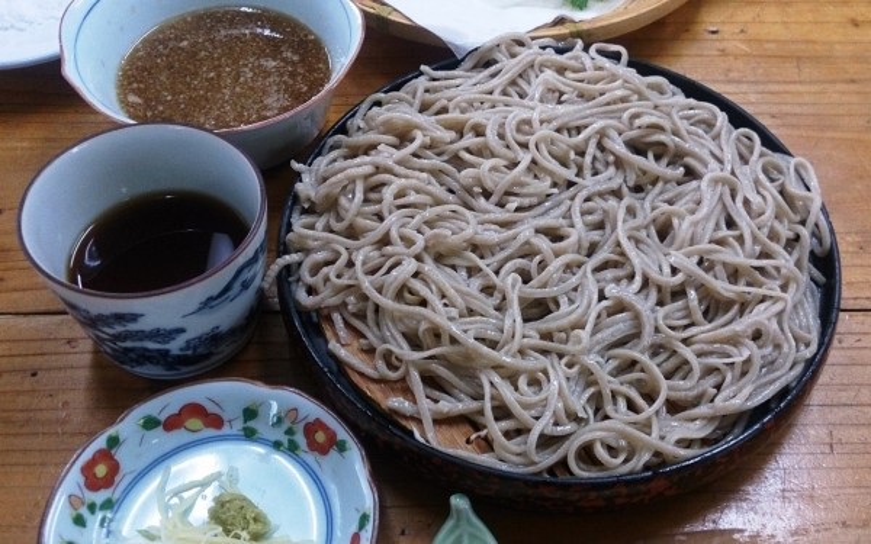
Of the two, the blue and white ceramic cup and the frothy dipping sauce at column 222, row 68, the farther is the frothy dipping sauce.
From the lens, the soba noodle is about 18.3 inches away.
Point column 629, row 350 lies at roughly 17.6 inches from the camera.
